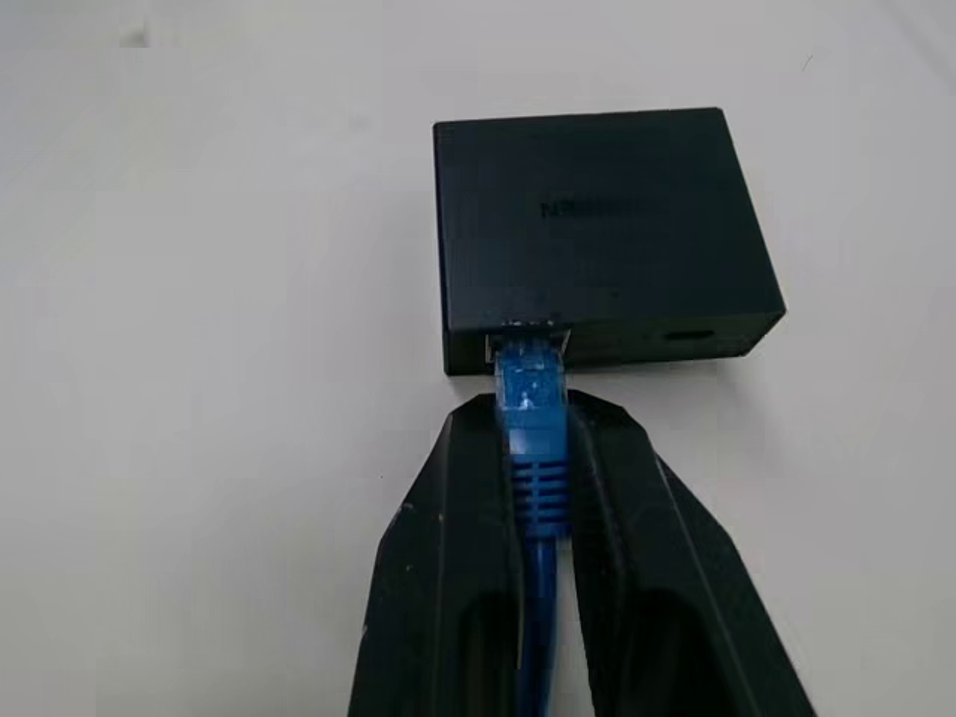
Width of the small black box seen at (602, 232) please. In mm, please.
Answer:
51 millimeters
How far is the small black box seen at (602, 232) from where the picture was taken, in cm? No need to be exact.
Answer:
9 centimeters
